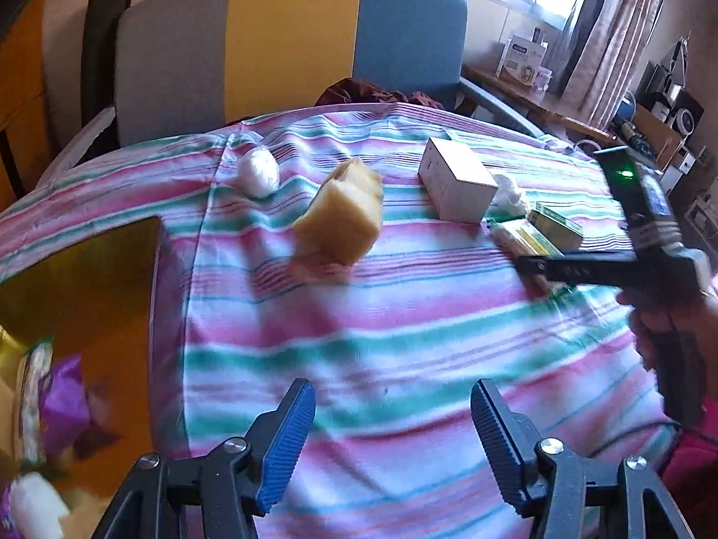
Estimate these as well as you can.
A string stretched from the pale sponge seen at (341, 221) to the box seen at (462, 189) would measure 13.6 cm.
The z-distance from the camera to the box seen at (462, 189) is 28.5 cm.
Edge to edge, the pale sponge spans 5.4 cm.
